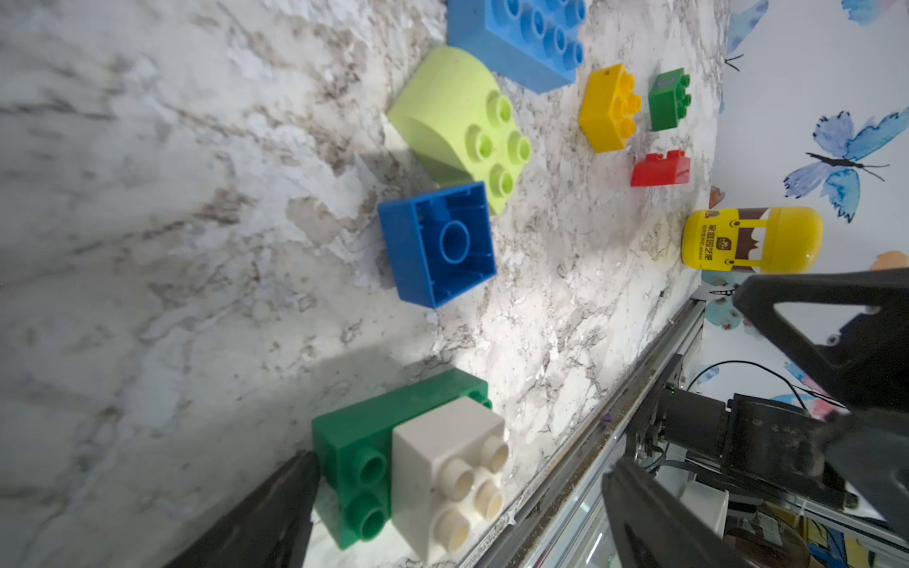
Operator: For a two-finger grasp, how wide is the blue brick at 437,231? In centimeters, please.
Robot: 3.6 cm
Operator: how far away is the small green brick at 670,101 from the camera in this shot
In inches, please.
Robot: 10.7 in
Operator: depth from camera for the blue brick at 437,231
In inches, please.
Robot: 3.9 in
